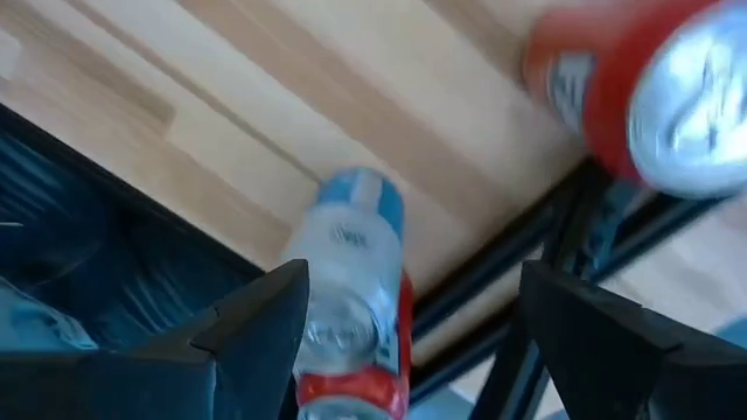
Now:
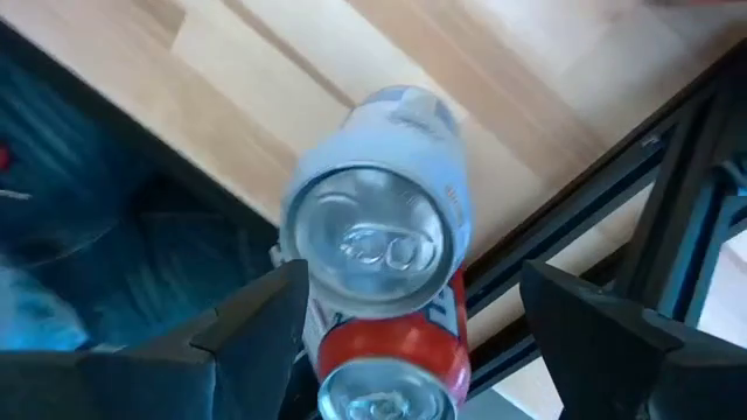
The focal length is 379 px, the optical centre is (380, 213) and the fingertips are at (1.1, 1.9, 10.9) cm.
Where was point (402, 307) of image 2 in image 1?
[348, 364]
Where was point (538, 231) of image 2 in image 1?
[470, 275]
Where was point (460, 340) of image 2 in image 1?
[401, 372]
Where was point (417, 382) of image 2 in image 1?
[366, 409]
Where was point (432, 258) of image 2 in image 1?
[366, 334]
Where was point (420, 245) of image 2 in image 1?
[356, 327]
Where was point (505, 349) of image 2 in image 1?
[456, 358]
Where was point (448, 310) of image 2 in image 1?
[391, 353]
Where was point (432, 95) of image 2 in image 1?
[378, 175]
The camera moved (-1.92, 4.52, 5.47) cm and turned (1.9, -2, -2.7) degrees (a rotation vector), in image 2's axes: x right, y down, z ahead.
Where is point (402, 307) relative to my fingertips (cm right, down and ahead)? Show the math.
Same point in image 1: (348, 364)
Lens distortion: small
Corrected for the turn = (348, 364) rotated by (-1.9, 2, 2.7) degrees = (353, 377)
Parallax in y = 377 - 307 = 70 px
Pixels from centre = 377 - 213 = 164 px
Depth = (focal length * move down - pixels from centre * move ahead) / parallax = (379 * 4.52 - 164 * 5.47) / 70 = (1713.08 - 897.08) / 70 = 816 / 70 = 11.7 cm
Right of the camera = (x - centre x) * depth / focal length = (402 - 380) * 11.7 / 379 = 0.7 cm
Down from the camera = (y - centre y) * depth / focal length = (307 - 213) * 11.7 / 379 = 2.9 cm
Offset = (right, down, depth) - fingertips = (0.7, 2.9, 11.7) - (1.1, 1.9, 10.9) = (-0.4, 1.0, 0.8) cm
Between the fingers? maybe
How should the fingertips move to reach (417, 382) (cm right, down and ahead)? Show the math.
Same point in image 1: (366, 409)
Lens distortion: small
Corrected for the turn = (366, 409) rotated by (-1.9, 2, 2.7) degrees = (369, 424)
Parallax in x = 369 - 417 = -48 px
Pixels from centre = 369 - 380 = -11 px
Depth = (focal length * move right - pixels from centre * move ahead) / parallax = (379 * (-1.92) - (-11) * 5.47) / (-48) = (-727.68 - (-60.17)) / (-48) = -667.51 / (-48) = 13.9 cm
Right of the camera = (x - centre x) * depth / focal length = (417 - 380) * 13.9 / 379 = 1.4 cm
Down from the camera = (y - centre y) * depth / focal length = (382 - 213) * 13.9 / 379 = 6.2 cm
Offset = (right, down, depth) - fingertips = (1.4, 6.2, 13.9) - (1.1, 1.9, 10.9) = (0.3, 4.3, 3.0) cm
Between the fingers? no
